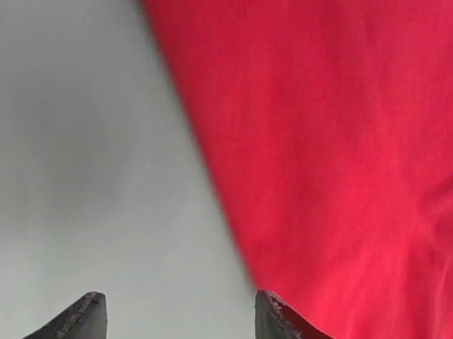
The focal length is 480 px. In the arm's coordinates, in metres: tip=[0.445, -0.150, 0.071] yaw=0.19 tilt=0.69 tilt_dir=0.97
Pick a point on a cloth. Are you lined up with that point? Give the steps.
Cloth: at (391, 131)
Spot straight below the gripper: (119, 250)
Error right in the image ≈ 0.146 m
Error up in the image ≈ 0.033 m
Image right, in the arm's axes = (cos(yaw), sin(yaw)) = (cos(0.19), sin(0.19)) = (0.982, 0.189)
Image up, in the arm's axes = (-sin(yaw), cos(yaw)) = (-0.189, 0.982)
Move = error right · image right + error up · image up = 0.146 · (0.982, 0.189) + 0.033 · (-0.189, 0.982) = (0.137, 0.060) m
Goal = tip + move = (0.445, -0.150) + (0.137, 0.060) = (0.582, -0.090) m
Distance to move = √(0.137² + 0.060²) = 0.150 m
Lined up (within 0.02 m)? 0.150 ≥ 0.02, so no
